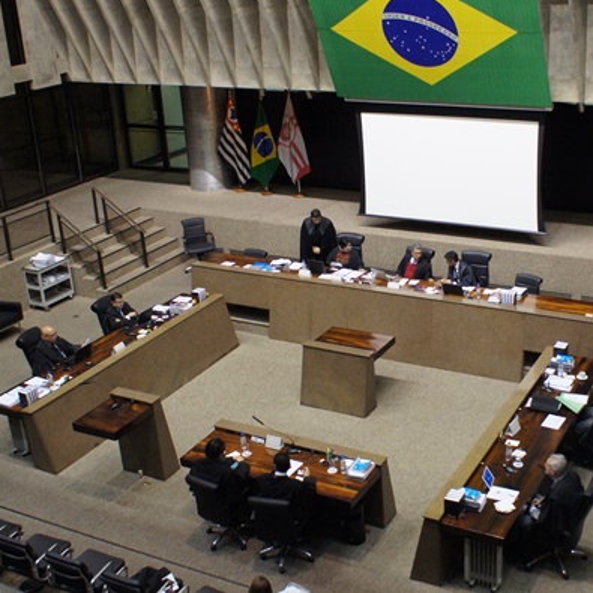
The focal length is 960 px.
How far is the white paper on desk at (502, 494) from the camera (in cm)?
847.7
